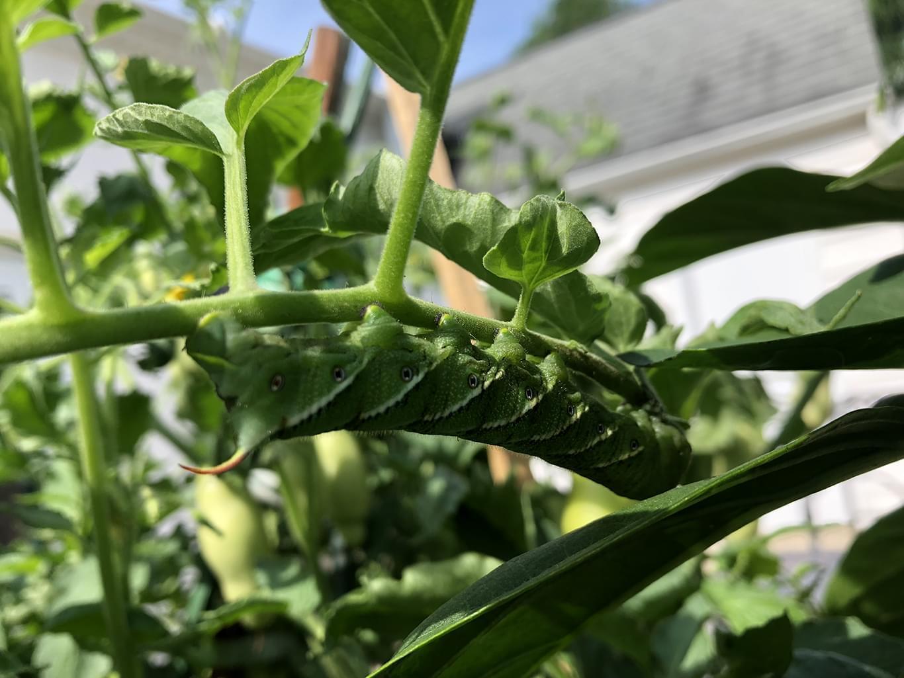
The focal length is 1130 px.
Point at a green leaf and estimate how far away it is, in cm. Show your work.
Location: (462, 238)
Edge pixels: (351, 181), (603, 313)
Size in pixels = √((603 − 351)² + (313 − 181)²) = 284 px
True size ≈ 4.9 cm
Depth = focal length × true size / size in pixels = 1130 × 4.9 / 284 = 19.5 cm
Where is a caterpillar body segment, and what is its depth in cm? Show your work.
Location: (432, 397)
Edge pixels: (190, 354), (689, 448)
Size in pixels = √((689 − 190)² + (448 − 354)²) = 508 px
True size ≈ 8.7 cm
Depth = focal length × true size / size in pixels = 1130 × 8.7 / 508 = 19.4 cm
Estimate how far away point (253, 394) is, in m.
0.177
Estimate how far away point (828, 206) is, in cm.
27.2
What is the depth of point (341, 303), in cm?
17.6
